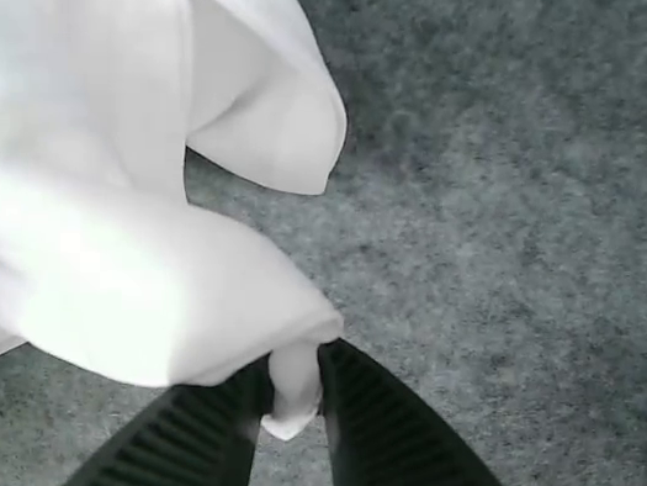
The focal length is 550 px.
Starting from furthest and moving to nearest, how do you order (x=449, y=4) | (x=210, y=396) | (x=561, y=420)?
(x=561, y=420), (x=449, y=4), (x=210, y=396)

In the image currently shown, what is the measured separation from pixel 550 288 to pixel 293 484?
0.441 ft

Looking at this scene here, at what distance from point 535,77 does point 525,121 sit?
0.043 feet

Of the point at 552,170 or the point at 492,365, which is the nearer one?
the point at 552,170

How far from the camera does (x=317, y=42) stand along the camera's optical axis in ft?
0.531

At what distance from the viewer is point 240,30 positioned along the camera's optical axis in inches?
5.73

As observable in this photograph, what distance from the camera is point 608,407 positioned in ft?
0.702

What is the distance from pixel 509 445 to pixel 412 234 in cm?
10.4

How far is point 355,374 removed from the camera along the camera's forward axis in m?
0.114

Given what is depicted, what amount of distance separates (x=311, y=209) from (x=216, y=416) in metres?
0.095

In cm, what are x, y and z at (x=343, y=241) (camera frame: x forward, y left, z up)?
(18.8, -0.7, 0.1)

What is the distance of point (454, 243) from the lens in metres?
0.187

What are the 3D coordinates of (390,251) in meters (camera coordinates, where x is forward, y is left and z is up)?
(0.189, -0.023, -0.003)

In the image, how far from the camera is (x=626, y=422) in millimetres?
217

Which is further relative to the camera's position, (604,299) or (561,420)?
(561,420)

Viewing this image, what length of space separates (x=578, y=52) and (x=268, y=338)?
12.0 cm

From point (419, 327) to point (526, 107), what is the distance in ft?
0.274

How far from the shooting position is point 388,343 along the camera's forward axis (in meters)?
0.205

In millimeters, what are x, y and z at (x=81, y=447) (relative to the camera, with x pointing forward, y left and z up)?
(233, 100, -85)

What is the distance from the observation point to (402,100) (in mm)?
168

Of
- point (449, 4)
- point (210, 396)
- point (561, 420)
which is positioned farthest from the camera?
point (561, 420)

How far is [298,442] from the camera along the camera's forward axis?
227 millimetres

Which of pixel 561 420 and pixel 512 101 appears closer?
pixel 512 101
